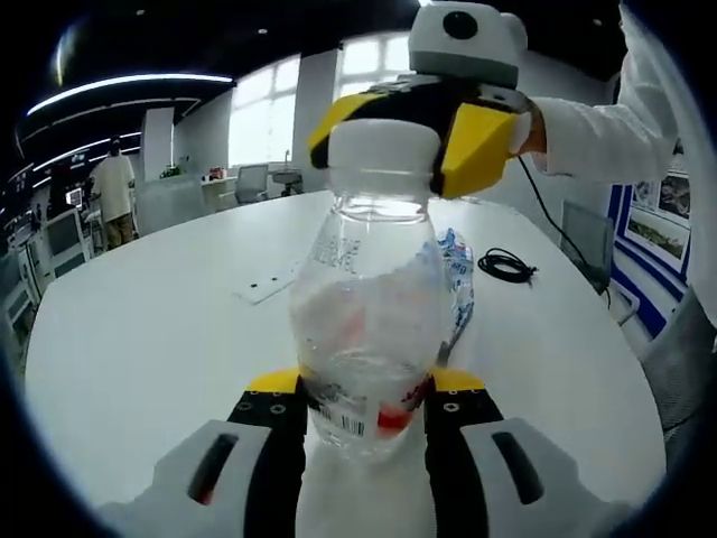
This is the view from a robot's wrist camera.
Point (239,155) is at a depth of 345.1 cm.
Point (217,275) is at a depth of 32.9 cm.
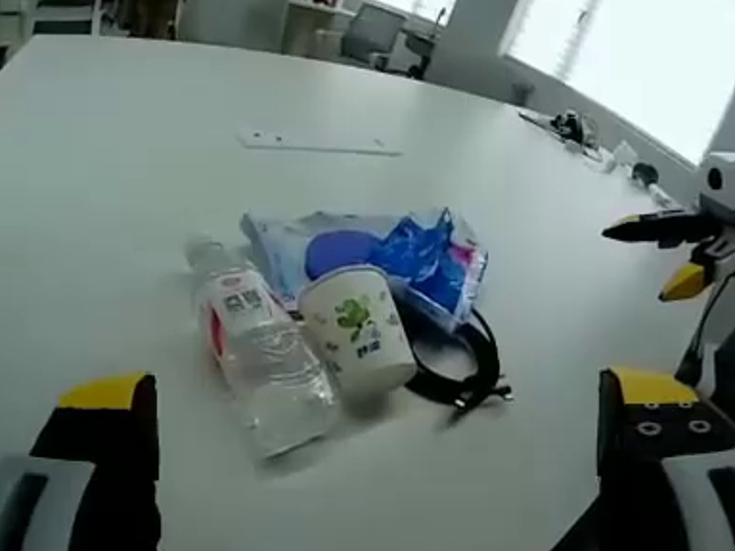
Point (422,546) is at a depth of 21.3 cm.
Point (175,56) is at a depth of 74.7 cm.
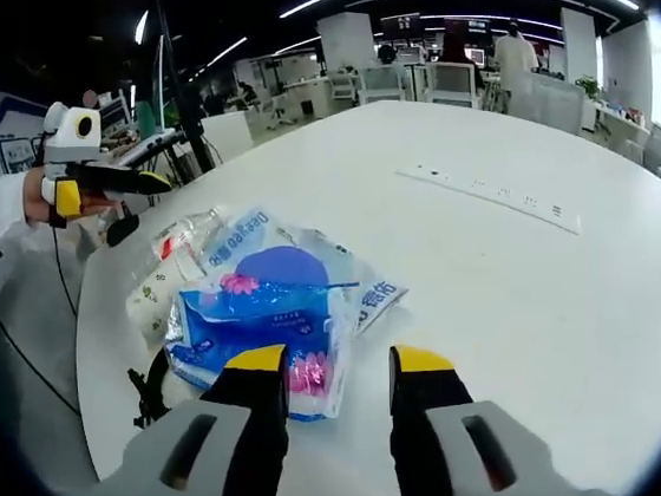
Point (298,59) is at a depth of 445.4 cm.
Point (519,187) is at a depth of 28.4 cm.
